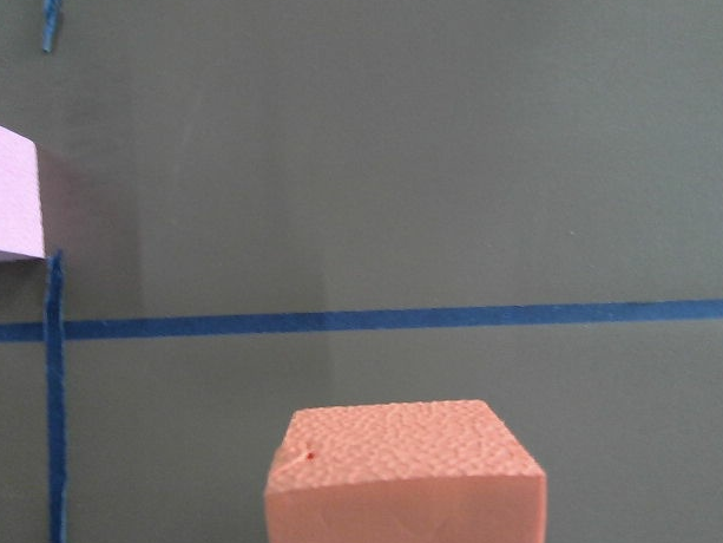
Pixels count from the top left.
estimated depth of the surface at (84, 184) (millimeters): 288
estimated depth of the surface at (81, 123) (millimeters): 291
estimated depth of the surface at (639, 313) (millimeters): 281
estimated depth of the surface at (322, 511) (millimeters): 112
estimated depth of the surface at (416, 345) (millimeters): 281
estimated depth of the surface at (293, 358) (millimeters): 281
